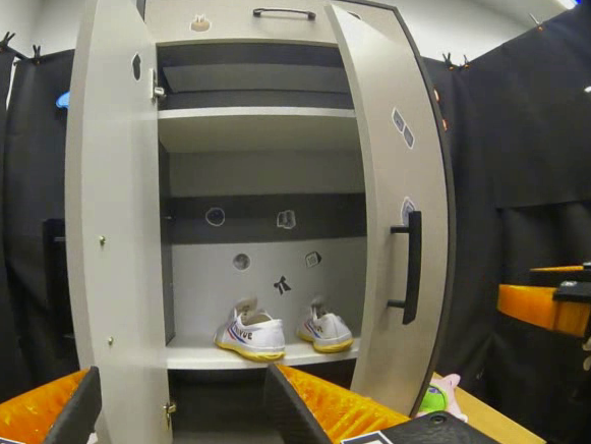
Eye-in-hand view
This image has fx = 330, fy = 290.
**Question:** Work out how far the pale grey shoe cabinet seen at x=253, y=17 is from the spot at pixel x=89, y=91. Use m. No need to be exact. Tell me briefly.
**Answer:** That's roughly 0.40 metres.

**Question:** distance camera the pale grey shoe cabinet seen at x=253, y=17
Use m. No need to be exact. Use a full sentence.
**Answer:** The pale grey shoe cabinet seen at x=253, y=17 sits about 0.45 metres away.

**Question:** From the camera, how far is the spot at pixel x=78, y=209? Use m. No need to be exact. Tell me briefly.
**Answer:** 0.17 metres or so.

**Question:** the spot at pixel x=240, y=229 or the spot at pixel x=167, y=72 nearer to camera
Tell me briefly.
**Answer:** The spot at pixel x=167, y=72 sits closer.

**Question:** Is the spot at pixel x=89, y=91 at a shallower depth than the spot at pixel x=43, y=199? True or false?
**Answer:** True

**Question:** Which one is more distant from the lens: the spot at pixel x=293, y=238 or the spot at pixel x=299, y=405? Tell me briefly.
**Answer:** It would be the spot at pixel x=293, y=238.

